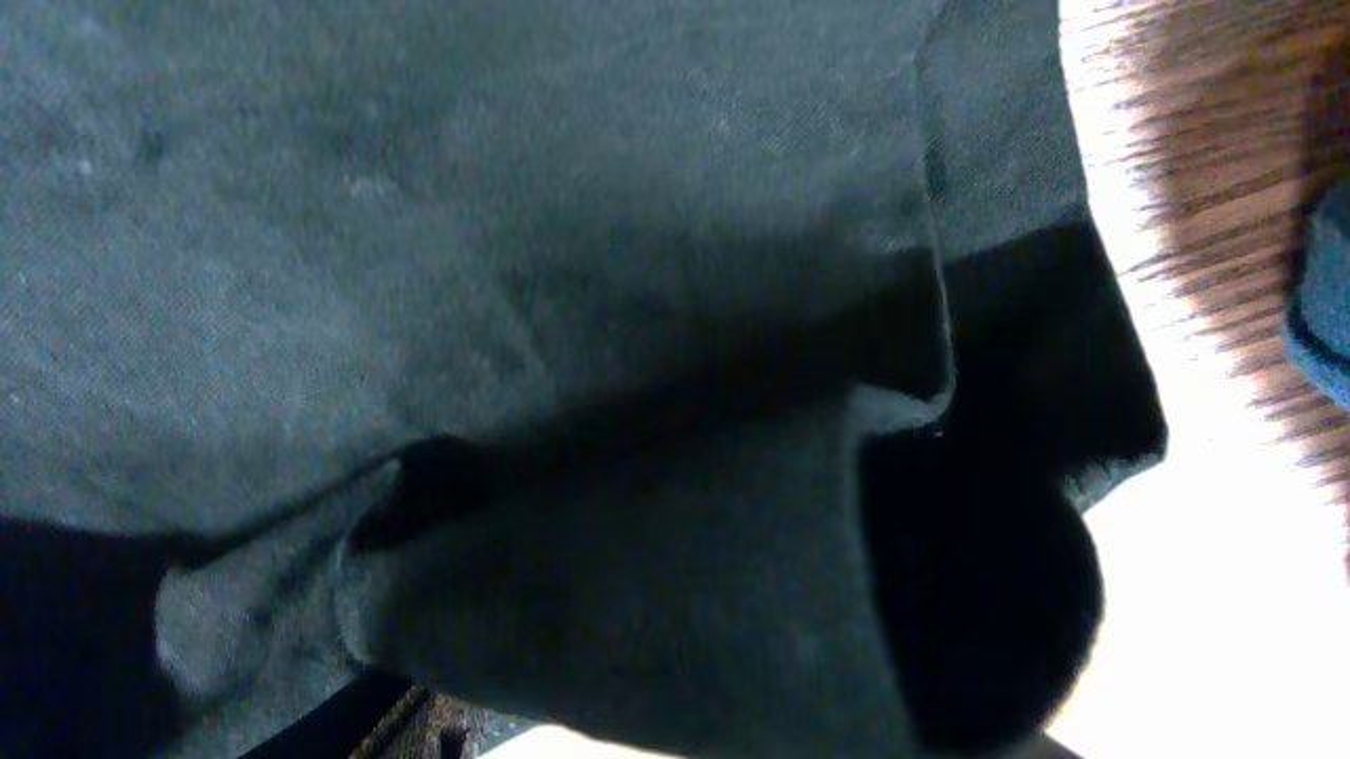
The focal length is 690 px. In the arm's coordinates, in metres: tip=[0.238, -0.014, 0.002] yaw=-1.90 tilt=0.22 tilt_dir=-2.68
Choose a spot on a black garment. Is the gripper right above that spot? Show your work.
Black garment: pixel (494, 281)
Where the gripper would land: (655, 558)
Offset right in the picture ≈ -0.018 m
Offset up in the picture ≈ 0.047 m
Picture right, in the arm's axes = (cos(yaw), sin(yaw)) = (cos(-1.90), sin(-1.90)) = (-0.323, -0.946)
Picture up, in the arm's axes = (-sin(yaw), cos(yaw)) = (0.946, -0.323)
Move = offset right * picture right + offset up * picture up = -0.018 * (-0.323, -0.946) + 0.047 * (0.946, -0.323) = (0.050, 0.002) m
New position = tip + move = (0.238, -0.014) + (0.050, 0.002) = (0.288, -0.012) m
Distance to move = sqrt(0.050^2 + 0.002^2) = 0.050 m
Lined up (within 0.02 m)? 0.050 >= 0.02, so no
